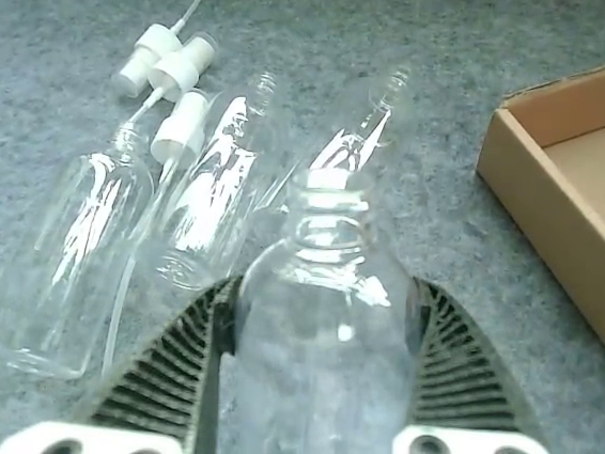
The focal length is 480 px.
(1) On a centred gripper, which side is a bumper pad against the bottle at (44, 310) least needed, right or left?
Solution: Right
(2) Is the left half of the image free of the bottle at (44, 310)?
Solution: No
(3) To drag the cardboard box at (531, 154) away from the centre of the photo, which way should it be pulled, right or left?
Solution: Right
